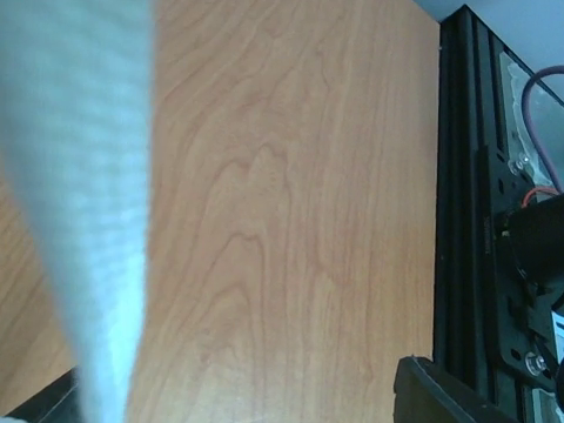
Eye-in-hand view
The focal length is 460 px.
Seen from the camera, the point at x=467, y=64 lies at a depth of 47.5 cm.
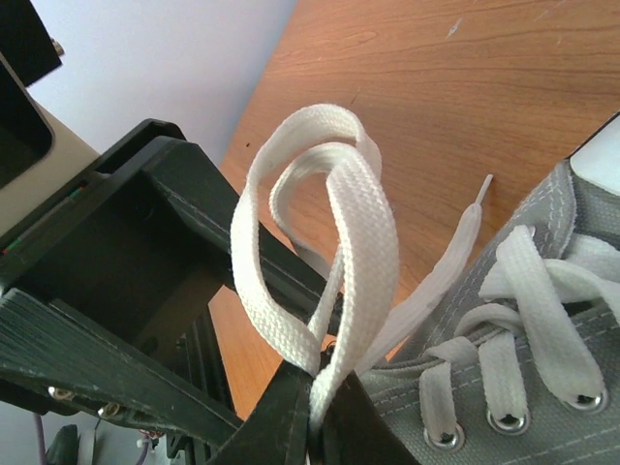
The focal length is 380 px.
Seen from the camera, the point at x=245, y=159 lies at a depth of 52.9 cm.
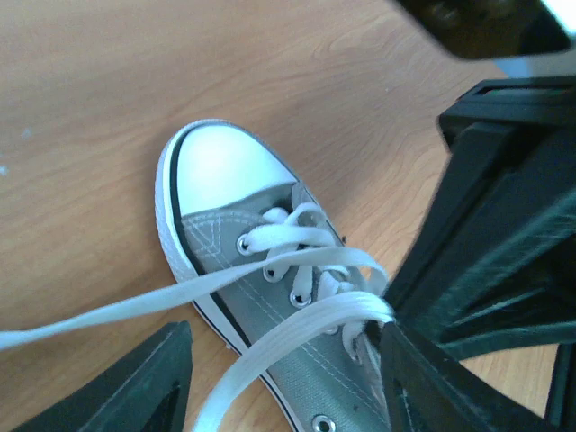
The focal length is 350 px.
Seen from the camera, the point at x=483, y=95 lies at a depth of 12.9 cm.
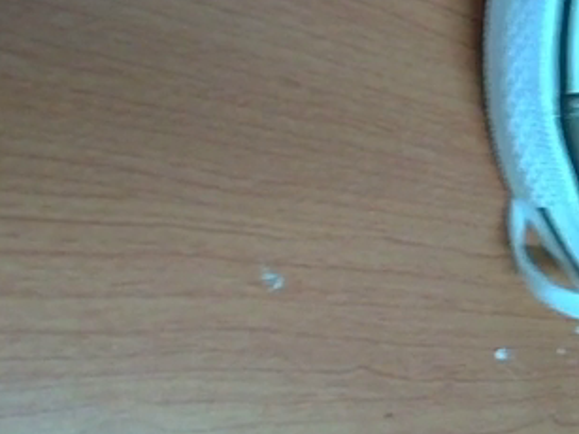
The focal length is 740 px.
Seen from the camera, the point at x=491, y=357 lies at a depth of 24.8 cm.
